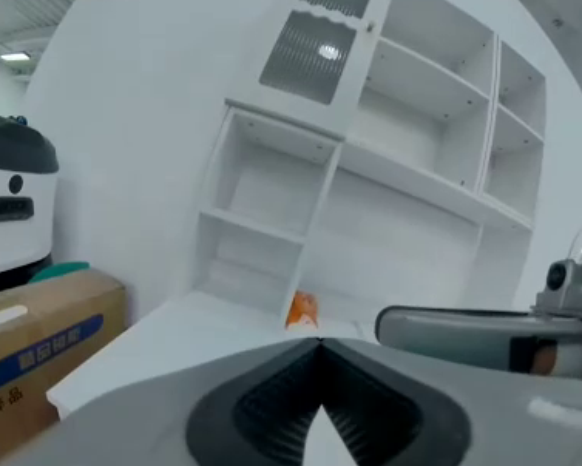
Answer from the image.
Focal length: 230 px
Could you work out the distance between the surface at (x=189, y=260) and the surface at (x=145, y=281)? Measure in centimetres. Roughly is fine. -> Approx. 37 cm.
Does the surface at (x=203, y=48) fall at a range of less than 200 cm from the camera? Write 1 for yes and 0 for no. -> 1
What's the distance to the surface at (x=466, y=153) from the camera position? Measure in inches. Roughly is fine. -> Approx. 22 in.
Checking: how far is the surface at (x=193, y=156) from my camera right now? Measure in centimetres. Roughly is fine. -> Approx. 74 cm.
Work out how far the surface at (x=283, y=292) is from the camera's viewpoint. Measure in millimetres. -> Approx. 767 mm.
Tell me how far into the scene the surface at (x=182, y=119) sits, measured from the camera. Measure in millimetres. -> Approx. 724 mm.
